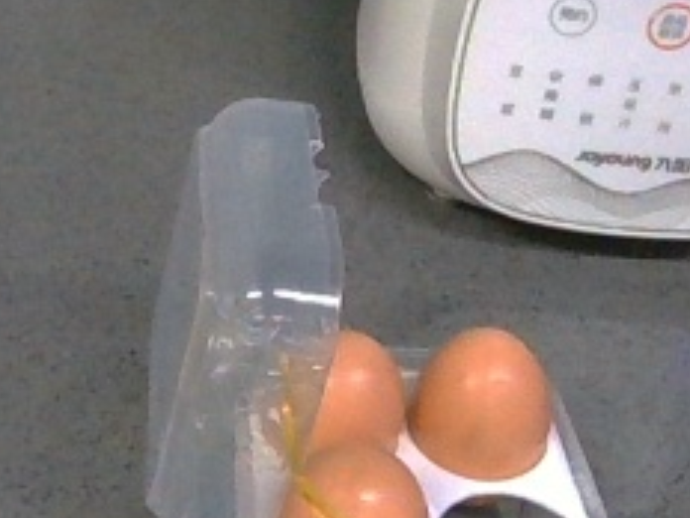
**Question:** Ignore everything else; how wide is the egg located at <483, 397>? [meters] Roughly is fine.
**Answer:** 0.04 meters, roughly.

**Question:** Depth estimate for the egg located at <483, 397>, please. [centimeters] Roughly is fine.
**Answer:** About 34 centimeters from the camera.

